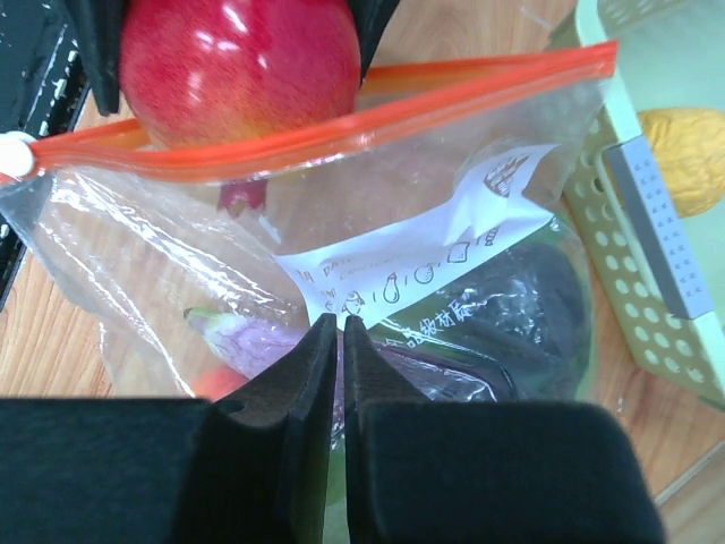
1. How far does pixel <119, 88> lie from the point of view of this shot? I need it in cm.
Approximately 13.0 cm.
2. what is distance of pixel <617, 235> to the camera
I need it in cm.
Approximately 22.5 cm.
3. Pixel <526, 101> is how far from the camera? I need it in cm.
Approximately 15.0 cm.
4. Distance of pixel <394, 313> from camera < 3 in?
No.
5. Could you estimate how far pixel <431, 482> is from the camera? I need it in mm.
Approximately 30 mm.
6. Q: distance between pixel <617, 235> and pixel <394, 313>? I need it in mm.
Approximately 136 mm.
